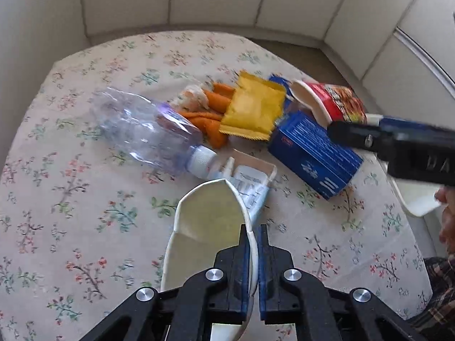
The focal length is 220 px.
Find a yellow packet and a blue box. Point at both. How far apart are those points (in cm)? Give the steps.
Yellow packet: at (256, 105), depth ~ 27.3 cm
Blue box: at (300, 143), depth ~ 25.4 cm
Difference across the image ~ 7.2 cm
Depth difference = 27.3 - 25.4 = 1.9 cm
Straight-line distance = sqrt(difference across the image**2 + depth difference**2) = sqrt(7.2**2 + 1.9**2) = 7.4 cm
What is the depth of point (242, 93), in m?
0.286
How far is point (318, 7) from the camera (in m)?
0.817
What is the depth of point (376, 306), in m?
0.059
